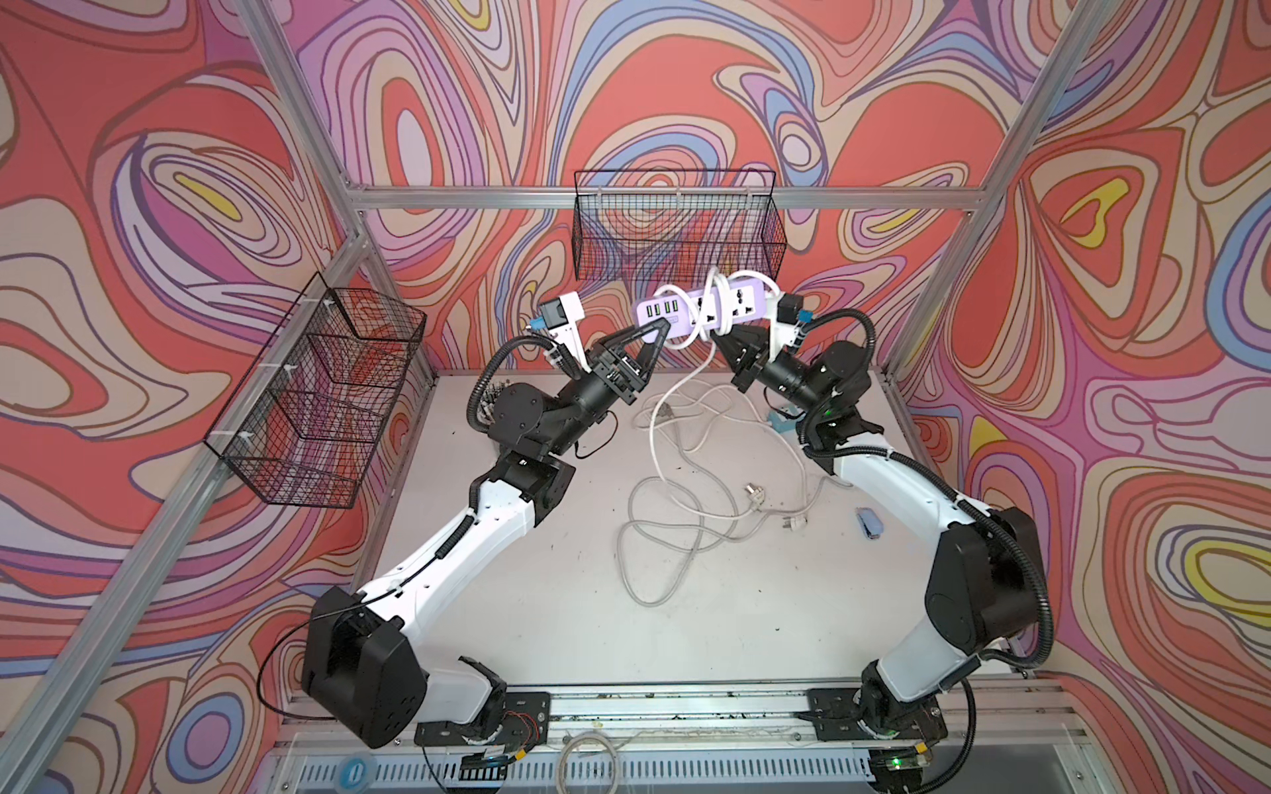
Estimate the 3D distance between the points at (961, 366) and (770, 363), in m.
0.58
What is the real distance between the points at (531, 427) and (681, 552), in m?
0.53
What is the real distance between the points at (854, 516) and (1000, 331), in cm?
43.0
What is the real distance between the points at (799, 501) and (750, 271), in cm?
56.1
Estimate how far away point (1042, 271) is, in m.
0.80
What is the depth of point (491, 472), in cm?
55.9
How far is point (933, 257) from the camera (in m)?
1.03
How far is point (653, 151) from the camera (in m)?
0.88
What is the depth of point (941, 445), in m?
1.07
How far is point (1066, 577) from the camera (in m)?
0.76
